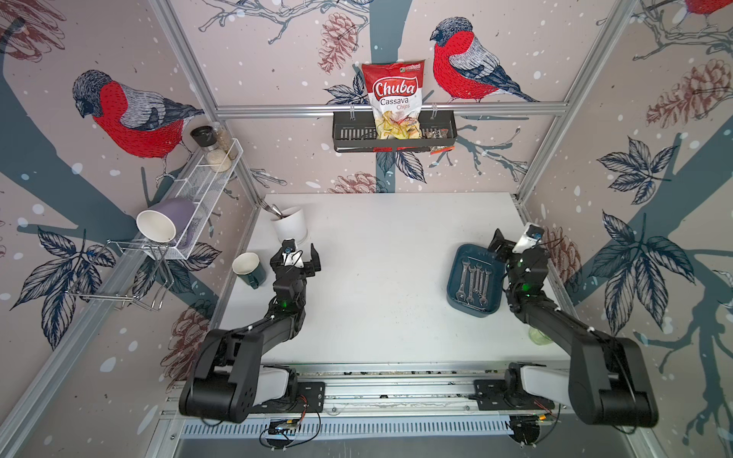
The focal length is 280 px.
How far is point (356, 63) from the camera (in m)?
0.869
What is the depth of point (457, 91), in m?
0.945
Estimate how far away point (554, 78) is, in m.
0.895
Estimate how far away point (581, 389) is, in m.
0.437
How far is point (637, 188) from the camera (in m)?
0.720
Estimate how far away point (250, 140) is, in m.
1.069
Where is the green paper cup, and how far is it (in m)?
(247, 265), 0.934 m
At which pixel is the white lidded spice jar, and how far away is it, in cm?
(218, 160), 84.3 cm
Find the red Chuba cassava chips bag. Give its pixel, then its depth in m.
(395, 89), 0.815 m
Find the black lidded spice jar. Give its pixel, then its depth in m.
(205, 135), 0.798 m
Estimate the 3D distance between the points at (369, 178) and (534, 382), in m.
0.903
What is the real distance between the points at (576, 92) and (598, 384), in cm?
86.8
